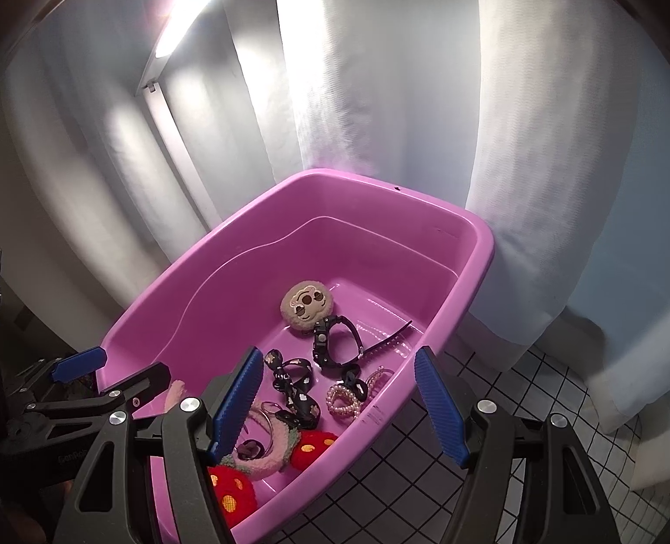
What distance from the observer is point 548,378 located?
253 mm

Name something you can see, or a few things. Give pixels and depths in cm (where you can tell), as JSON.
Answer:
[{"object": "round beige plush charm", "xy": [306, 307], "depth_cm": 35.9}, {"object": "pink pearl clip", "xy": [344, 399], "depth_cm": 28.3}, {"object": "black patterned bow clip", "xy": [291, 386], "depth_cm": 29.8}, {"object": "black-and-white grid mat", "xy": [422, 445], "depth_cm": 24.8}, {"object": "pink plastic tub", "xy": [233, 262], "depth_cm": 30.1}, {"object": "black watch", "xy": [335, 340]}]

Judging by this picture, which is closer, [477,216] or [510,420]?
[510,420]

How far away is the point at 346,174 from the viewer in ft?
0.970

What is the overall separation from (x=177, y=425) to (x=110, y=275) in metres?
0.448

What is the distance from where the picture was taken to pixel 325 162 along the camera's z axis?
0.307m

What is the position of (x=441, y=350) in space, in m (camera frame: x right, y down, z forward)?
(0.062, 0.045, 0.143)

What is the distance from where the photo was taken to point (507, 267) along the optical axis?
0.205m

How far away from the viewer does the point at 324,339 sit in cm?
30.9

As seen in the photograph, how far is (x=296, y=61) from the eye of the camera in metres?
0.213

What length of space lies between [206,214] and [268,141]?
7.17 inches

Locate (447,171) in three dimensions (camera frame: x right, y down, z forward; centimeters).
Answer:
(12.4, -11.5, 26.8)

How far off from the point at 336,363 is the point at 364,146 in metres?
0.251

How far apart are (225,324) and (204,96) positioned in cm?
36.4

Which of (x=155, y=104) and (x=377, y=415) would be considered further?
(x=155, y=104)

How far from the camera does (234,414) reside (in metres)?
0.076

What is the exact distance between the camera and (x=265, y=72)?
285 millimetres

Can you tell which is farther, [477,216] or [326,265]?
[326,265]
